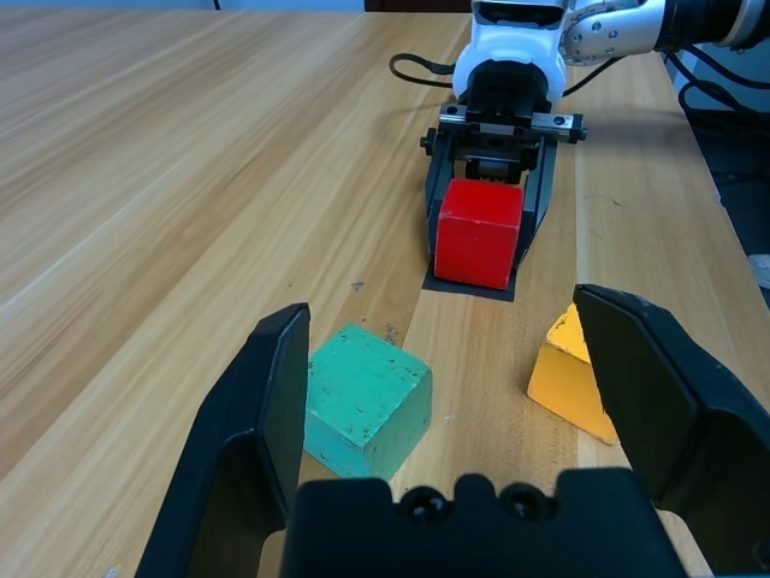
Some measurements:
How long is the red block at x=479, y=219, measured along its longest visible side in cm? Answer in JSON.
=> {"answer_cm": 5.4}
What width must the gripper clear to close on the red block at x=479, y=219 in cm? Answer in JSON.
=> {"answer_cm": 3.8}
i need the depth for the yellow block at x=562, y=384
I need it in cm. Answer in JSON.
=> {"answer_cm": 18.6}
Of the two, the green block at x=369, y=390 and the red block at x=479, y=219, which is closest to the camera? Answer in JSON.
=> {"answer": "green block"}
